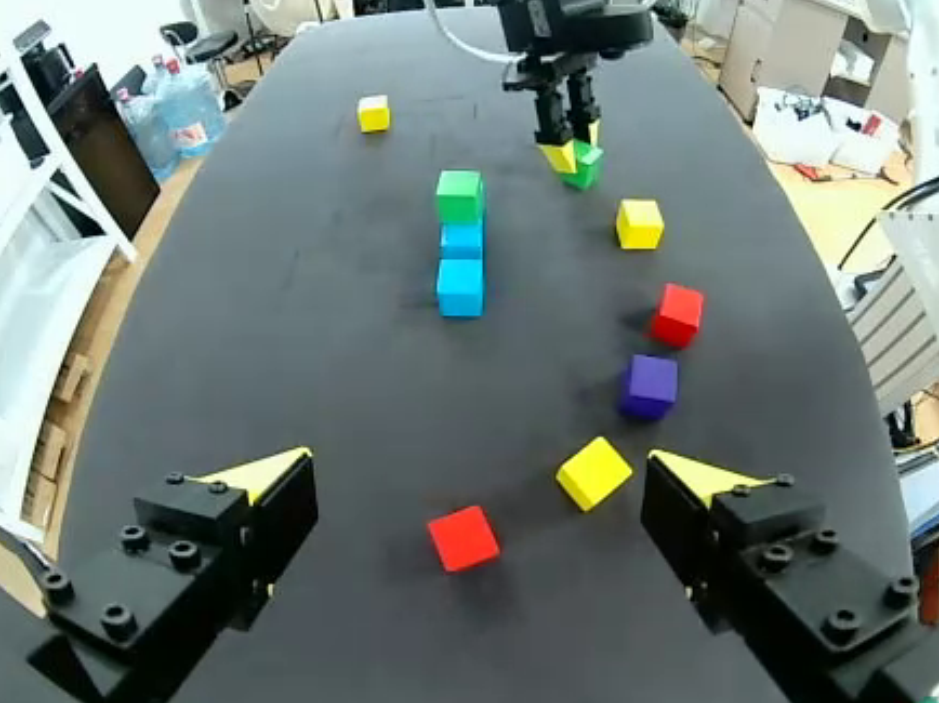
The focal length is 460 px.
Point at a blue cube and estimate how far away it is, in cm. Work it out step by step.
Position in the image: (459, 275)
Endpoints: (460, 260), (460, 316)
Apparent span = 316 - 260 = 56 px
Real span ≈ 4.0 cm
Distance from the camera = focal length × real span / apparent span = 460 × 4.0 / 56 = 32.9 cm
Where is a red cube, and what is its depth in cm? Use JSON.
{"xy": [464, 535], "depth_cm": 21.8}
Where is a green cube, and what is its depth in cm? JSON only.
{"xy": [459, 184], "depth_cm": 33.4}
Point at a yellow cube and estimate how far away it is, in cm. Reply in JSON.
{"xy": [593, 470], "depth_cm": 23.6}
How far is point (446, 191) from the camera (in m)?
0.330
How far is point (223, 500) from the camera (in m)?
0.068
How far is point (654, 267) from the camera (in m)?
0.358
